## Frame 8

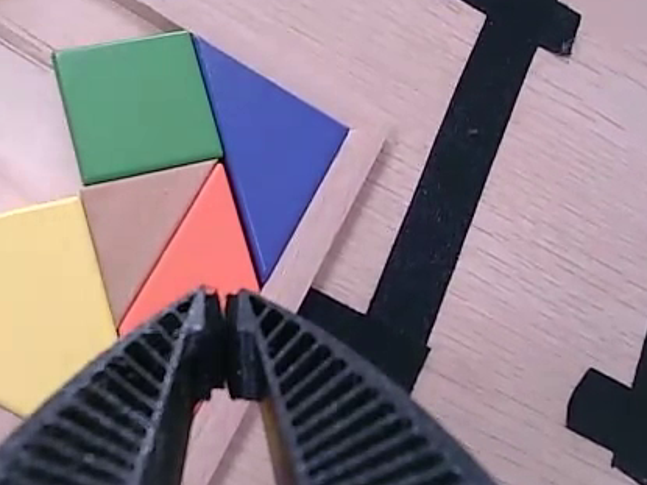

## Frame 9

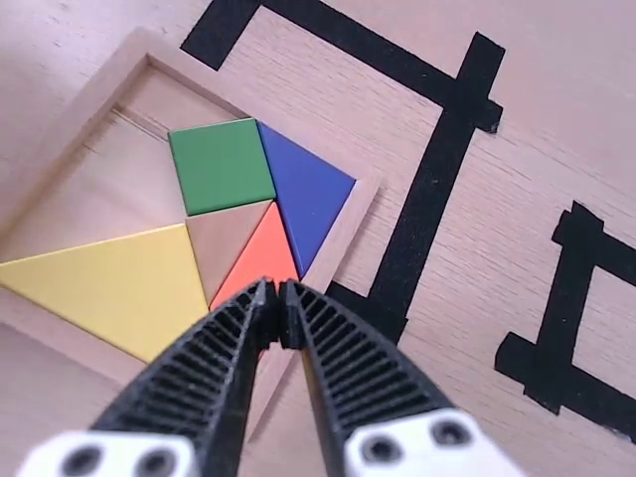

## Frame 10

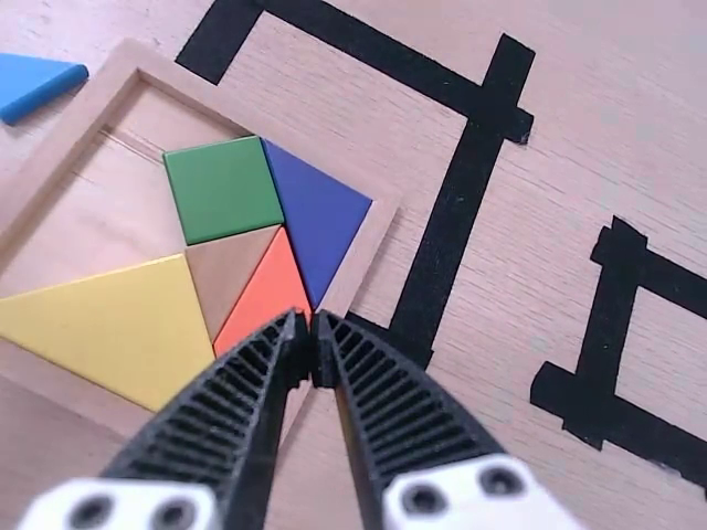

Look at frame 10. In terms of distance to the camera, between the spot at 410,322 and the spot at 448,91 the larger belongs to the spot at 448,91.
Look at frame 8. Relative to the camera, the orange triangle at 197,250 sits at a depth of 0.171 meters.
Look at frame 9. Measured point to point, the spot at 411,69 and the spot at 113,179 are 0.146 meters apart.
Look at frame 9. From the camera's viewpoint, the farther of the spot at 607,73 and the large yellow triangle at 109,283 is the spot at 607,73.
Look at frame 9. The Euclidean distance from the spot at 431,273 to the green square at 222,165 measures 0.100 meters.
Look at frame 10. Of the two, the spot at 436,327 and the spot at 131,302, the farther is the spot at 436,327.
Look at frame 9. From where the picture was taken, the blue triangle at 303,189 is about 0.186 meters away.
